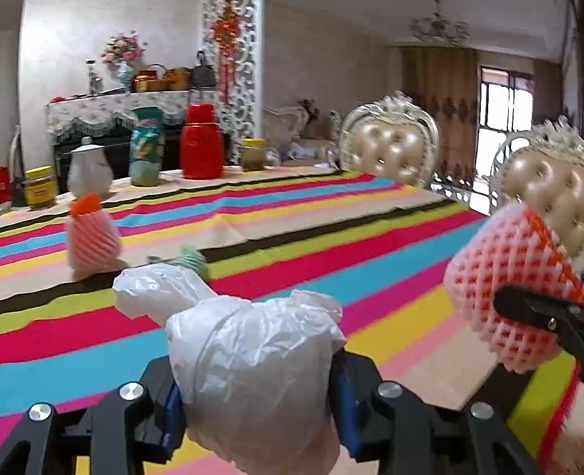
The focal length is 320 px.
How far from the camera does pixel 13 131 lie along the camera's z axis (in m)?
2.27

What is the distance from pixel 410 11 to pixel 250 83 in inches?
105.69

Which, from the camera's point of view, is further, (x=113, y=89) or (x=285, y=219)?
(x=113, y=89)

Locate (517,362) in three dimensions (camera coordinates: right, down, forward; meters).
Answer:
(0.131, 0.068, 0.138)

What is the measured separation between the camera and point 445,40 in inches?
125.27

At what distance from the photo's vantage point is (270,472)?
0.08m

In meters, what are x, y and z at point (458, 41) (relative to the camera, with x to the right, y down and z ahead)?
(2.188, -2.505, 3.104)

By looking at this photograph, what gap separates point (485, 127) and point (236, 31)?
4220 mm

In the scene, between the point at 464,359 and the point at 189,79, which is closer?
the point at 464,359

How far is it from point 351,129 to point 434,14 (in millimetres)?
3093

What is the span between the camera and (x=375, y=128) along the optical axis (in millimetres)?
1480

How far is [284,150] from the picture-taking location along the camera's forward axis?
339.8 cm

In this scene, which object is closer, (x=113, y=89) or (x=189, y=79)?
(x=113, y=89)

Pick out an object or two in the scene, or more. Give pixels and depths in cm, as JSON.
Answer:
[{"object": "crumpled white plastic bag", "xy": [257, 377], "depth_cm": 7.8}]

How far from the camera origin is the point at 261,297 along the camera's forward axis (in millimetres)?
354

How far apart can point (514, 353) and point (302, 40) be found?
447.7cm

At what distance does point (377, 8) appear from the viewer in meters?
3.32

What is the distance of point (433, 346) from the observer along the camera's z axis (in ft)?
0.91
